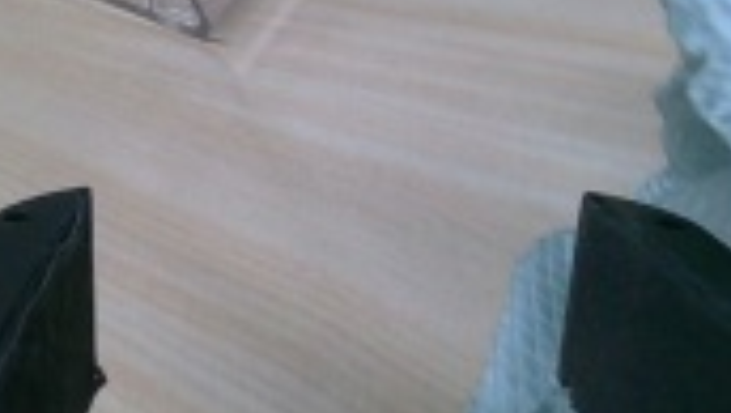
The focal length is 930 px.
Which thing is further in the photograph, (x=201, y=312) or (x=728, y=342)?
(x=201, y=312)

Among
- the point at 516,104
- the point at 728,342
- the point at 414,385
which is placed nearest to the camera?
the point at 728,342

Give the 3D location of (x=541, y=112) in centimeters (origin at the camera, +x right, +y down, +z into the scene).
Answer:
(3.0, -1.6, 16.3)

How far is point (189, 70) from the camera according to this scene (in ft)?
0.627

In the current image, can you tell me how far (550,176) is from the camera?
157 mm

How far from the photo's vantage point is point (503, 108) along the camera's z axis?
166mm

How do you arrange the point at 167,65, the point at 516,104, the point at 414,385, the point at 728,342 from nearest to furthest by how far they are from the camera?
the point at 728,342
the point at 414,385
the point at 516,104
the point at 167,65

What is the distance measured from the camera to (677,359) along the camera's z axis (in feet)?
0.264

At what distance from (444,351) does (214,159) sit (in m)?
0.060

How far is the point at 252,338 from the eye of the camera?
154 millimetres

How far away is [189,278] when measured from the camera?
16.4 cm

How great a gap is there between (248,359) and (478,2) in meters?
0.081

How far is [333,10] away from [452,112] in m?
0.038

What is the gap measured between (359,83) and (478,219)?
3.9 cm

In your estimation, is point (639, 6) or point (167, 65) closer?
point (639, 6)

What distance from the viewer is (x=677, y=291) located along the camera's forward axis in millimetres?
81

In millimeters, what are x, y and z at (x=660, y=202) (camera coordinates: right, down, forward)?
(38, -1, 128)

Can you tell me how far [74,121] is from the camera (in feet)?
0.630

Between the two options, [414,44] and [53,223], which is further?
[414,44]

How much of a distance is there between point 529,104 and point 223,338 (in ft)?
0.218

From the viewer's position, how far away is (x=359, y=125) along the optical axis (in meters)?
0.172

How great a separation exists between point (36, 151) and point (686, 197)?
132 mm

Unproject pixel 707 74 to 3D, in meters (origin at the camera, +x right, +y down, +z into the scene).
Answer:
(0.034, -0.013, 0.097)
